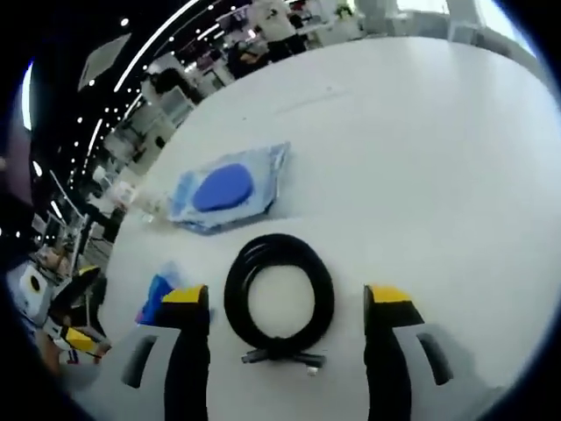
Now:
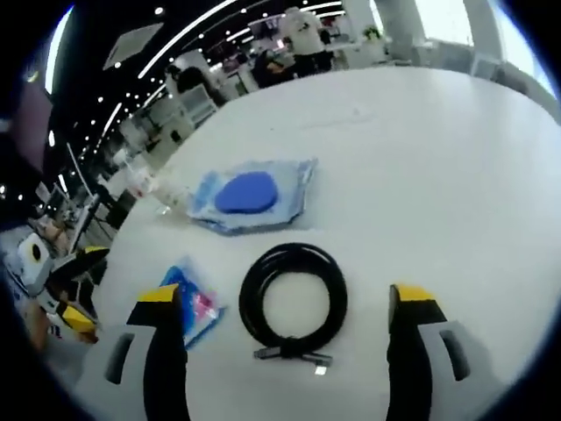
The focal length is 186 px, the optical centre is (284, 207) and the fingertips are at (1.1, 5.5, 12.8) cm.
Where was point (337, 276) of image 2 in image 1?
[318, 267]
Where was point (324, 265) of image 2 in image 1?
[305, 256]
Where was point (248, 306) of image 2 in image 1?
[233, 305]
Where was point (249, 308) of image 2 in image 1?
[234, 307]
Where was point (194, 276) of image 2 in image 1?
[178, 281]
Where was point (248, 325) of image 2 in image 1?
[235, 327]
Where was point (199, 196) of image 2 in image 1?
[177, 198]
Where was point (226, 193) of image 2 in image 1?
[203, 191]
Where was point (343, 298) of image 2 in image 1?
[328, 290]
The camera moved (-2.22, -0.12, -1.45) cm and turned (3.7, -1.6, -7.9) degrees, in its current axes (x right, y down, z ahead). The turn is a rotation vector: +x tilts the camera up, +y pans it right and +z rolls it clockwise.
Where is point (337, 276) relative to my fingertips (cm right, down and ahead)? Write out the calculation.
Match in image 1: (318, 267)
Lens distortion: too large to triangulate
Depth ≈ 14.8 cm
Right of the camera ≈ 4.6 cm
Down from the camera ≈ 6.0 cm
From the fingertips = (right, down, depth) - fingertips = (4.6, 6.0, 14.8) - (1.1, 5.5, 12.8) = (3.5, 0.5, 2.0) cm
Between the fingers? no
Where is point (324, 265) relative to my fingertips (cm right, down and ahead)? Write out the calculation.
Match in image 1: (305, 256)
Lens distortion: too large to triangulate
Depth ≈ 16.0 cm
Right of the camera ≈ 3.7 cm
Down from the camera ≈ 5.3 cm
From the fingertips = (right, down, depth) - fingertips = (3.7, 5.3, 16.0) - (1.1, 5.5, 12.8) = (2.6, -0.2, 3.2) cm
Between the fingers? no
